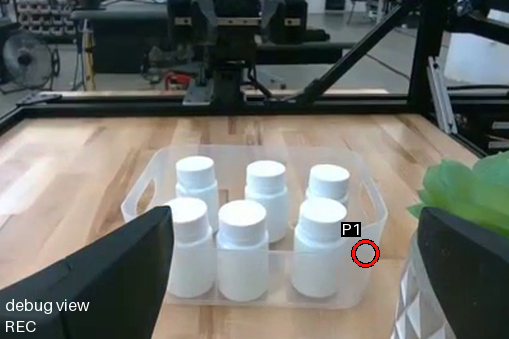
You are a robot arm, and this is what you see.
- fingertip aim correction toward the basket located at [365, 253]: 8 cm right, 14 cm down
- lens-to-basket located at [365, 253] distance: 34 cm
